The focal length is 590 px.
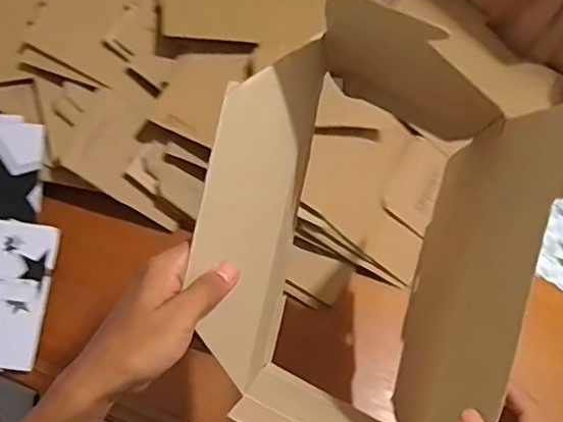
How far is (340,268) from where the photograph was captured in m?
0.831

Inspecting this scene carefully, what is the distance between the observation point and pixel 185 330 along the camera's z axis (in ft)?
1.182

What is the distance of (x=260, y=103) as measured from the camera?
1.354ft

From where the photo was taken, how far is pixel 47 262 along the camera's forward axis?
80.5 centimetres

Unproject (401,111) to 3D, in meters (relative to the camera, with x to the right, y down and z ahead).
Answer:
(0.110, -0.088, 0.571)

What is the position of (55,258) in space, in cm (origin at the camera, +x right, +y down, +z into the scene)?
(-31.9, 7.0, 81.1)

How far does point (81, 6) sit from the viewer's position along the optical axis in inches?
34.81

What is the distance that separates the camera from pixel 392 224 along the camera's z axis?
0.848 m

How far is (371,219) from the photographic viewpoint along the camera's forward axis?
839mm

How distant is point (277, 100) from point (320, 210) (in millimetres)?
397

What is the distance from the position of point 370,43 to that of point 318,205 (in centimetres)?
31.1

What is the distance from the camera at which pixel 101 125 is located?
0.854m

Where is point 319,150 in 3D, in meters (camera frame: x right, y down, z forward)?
(0.051, -0.077, 0.829)

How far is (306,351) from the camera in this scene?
0.803m

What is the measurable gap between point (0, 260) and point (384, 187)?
55.1cm
